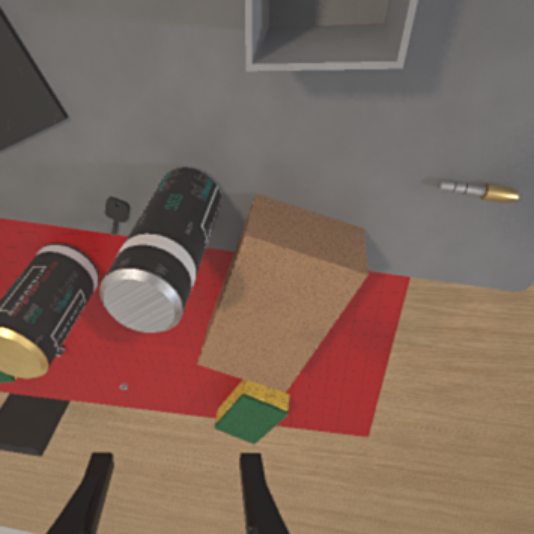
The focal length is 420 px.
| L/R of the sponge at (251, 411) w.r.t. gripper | Right |
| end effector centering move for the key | 68 millimeters left and 44 millimeters up |
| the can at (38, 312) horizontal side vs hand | Left |
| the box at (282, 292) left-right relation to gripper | Right |
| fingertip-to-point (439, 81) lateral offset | 154 millimeters right |
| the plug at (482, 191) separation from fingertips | 275 millimeters |
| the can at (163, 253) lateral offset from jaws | 15 millimeters left |
